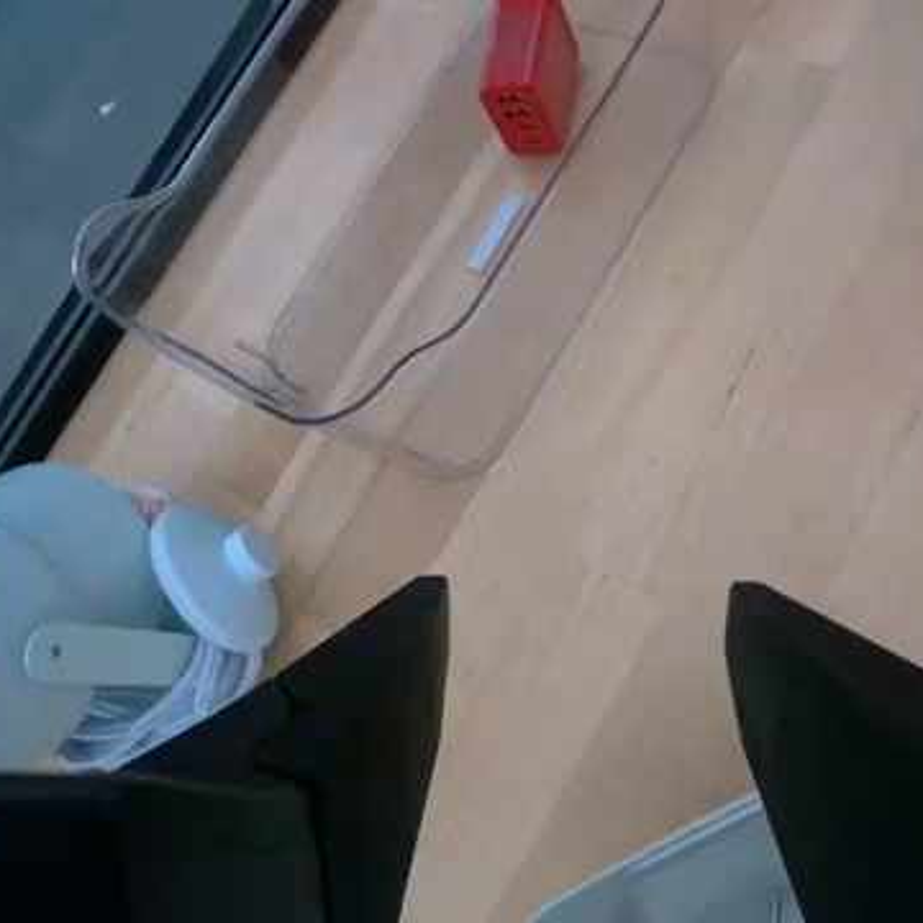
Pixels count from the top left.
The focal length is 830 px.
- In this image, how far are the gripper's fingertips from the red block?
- ~30.7 centimeters.
